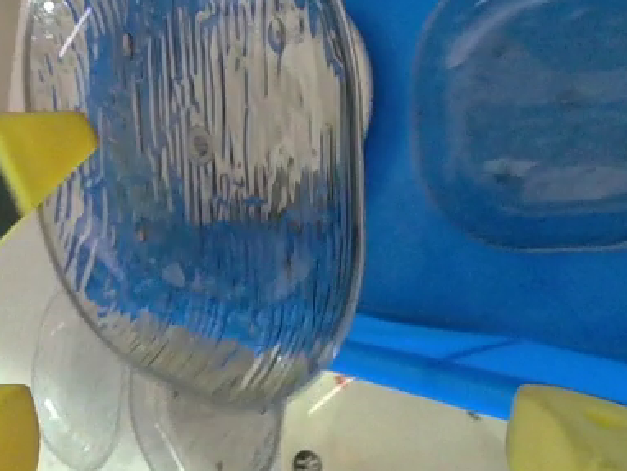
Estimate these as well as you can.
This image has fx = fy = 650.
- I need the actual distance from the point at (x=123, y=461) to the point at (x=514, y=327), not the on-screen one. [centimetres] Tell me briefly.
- 34.7 cm
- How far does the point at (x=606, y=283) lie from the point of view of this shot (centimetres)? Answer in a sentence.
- Its depth is about 29.1 cm.
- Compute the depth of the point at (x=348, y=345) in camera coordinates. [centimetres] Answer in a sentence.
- I'd say 27.3 cm.
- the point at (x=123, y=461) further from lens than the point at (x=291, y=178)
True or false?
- true
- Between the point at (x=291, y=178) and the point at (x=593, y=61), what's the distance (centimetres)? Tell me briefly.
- Roughly 18.7 cm.
